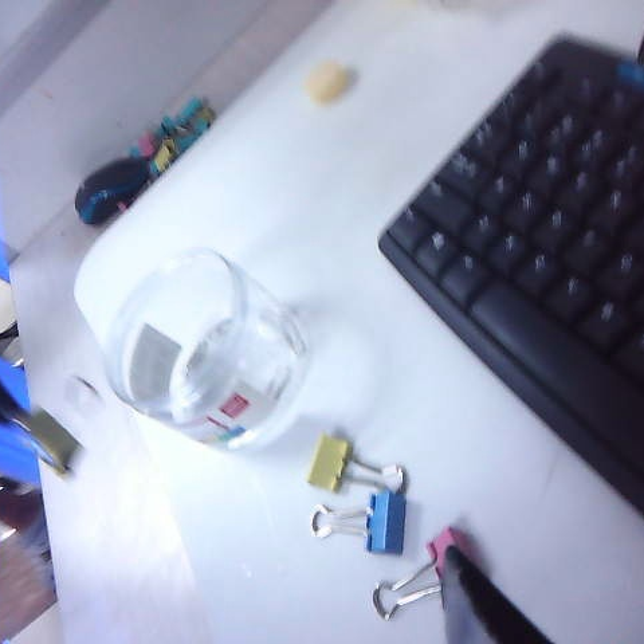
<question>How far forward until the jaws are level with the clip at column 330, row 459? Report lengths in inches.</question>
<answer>6.5 in</answer>
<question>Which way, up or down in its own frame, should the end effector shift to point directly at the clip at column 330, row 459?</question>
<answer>down</answer>
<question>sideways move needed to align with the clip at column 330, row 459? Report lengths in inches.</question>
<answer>1.3 in to the right</answer>
